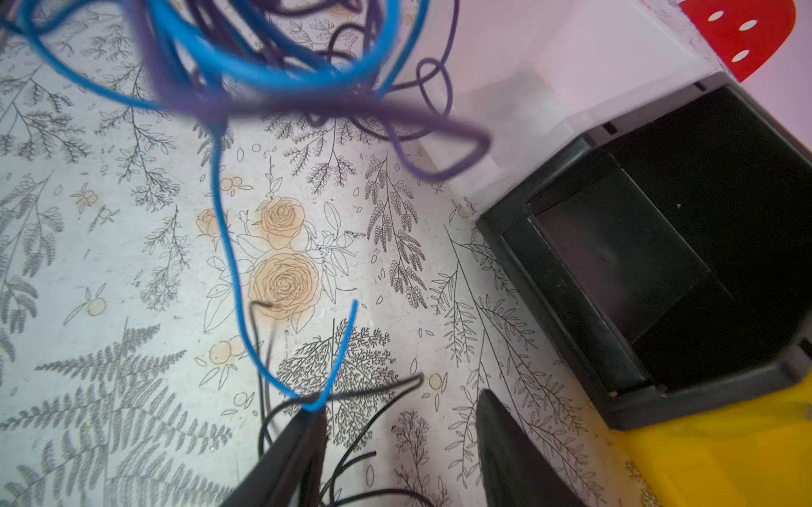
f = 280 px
> distance camera the translucent white plastic bin at (554,66)
(in centimetres)
The camera depth at the translucent white plastic bin at (554,66) is 26.1 cm.
> teleop check: sideways distance from claw to the translucent white plastic bin at (554,66)? (in centimetres)
The horizontal offset in the image from the tool tip to the translucent white plastic bin at (554,66) is 14.4 cm to the right.
